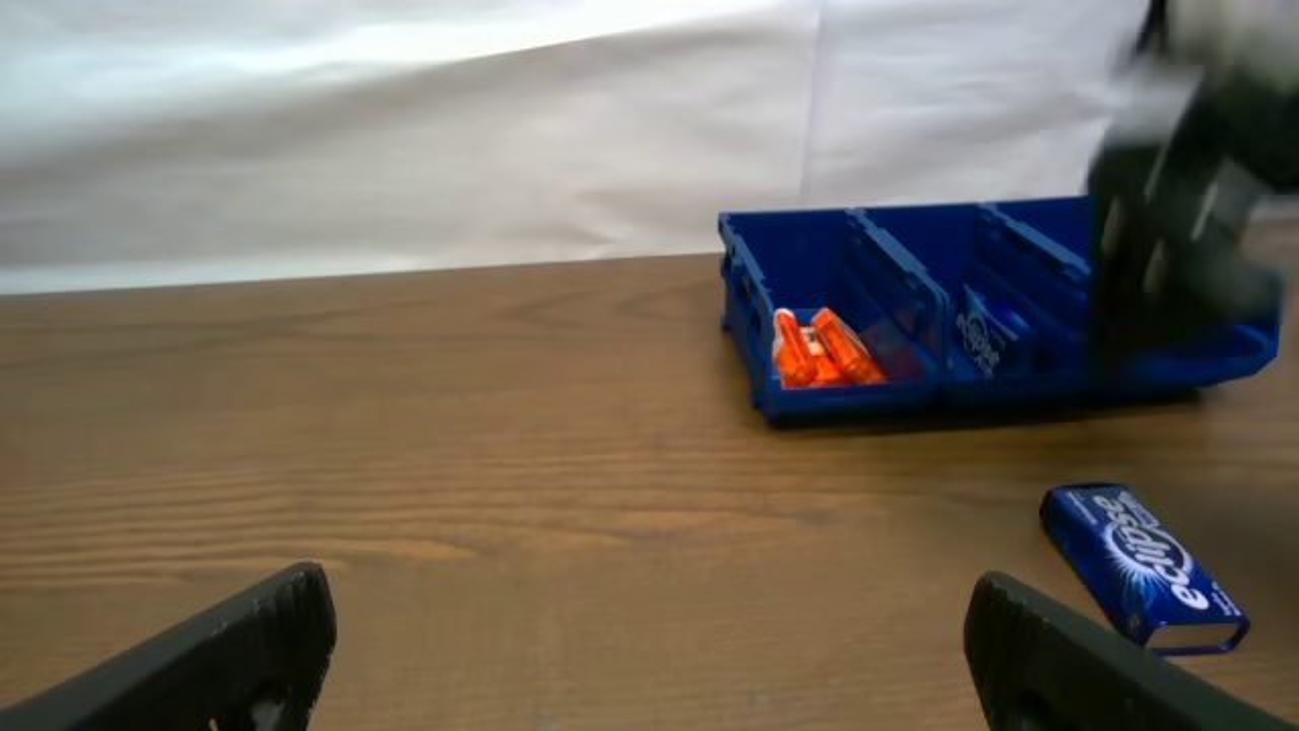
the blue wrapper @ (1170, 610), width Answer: about 4.4 cm
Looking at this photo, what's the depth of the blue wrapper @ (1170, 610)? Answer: about 25.5 cm
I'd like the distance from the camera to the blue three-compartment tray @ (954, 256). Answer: about 50.0 cm
